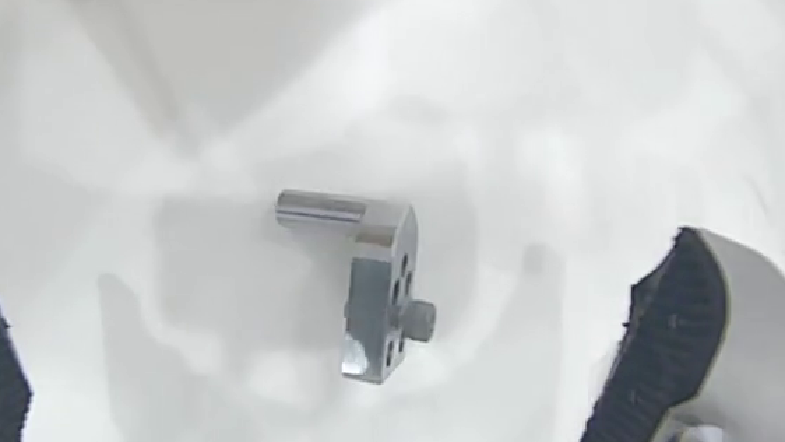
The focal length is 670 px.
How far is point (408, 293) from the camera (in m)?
0.172
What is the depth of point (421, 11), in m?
0.165
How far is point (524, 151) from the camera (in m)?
0.169
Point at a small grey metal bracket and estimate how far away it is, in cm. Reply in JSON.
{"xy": [377, 286], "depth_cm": 15.2}
